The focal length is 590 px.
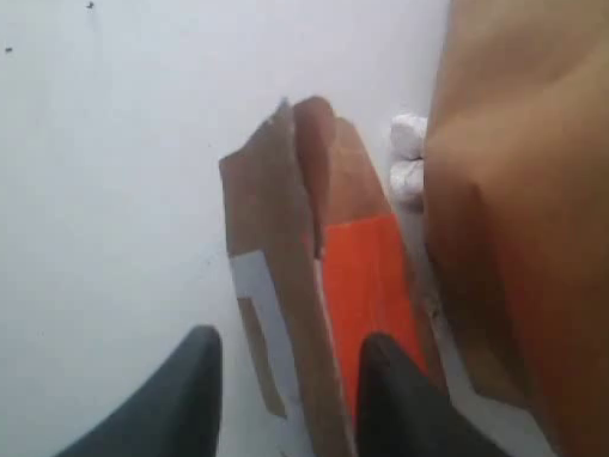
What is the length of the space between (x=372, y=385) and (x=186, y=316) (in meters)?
0.191

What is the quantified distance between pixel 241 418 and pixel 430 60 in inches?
7.78

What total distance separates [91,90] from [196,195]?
68 mm

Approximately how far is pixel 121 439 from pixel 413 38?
26.6 cm

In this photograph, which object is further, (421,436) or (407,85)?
(407,85)

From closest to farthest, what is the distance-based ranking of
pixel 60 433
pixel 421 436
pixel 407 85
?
1. pixel 421 436
2. pixel 60 433
3. pixel 407 85

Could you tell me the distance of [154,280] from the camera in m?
0.275

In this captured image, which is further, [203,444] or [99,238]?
[99,238]

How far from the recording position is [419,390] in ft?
0.311

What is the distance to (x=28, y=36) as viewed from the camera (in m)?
0.269

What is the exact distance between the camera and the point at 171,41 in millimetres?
282

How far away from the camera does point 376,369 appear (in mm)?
101

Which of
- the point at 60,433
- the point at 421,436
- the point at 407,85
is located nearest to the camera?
the point at 421,436

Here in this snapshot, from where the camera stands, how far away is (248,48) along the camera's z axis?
0.289 m

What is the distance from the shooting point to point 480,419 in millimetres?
286

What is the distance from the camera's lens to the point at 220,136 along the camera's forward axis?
0.933 feet

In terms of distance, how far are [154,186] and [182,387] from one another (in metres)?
0.200

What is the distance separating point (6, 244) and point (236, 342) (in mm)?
112

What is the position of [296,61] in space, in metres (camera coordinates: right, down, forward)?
(-0.004, -0.083, 0.291)

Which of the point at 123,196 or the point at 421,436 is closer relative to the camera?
the point at 421,436

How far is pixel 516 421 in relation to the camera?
0.287m

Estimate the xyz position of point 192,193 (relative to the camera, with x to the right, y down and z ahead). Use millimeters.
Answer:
(-54, -17, 281)

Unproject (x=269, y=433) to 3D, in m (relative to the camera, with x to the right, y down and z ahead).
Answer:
(-0.016, 0.096, 0.277)
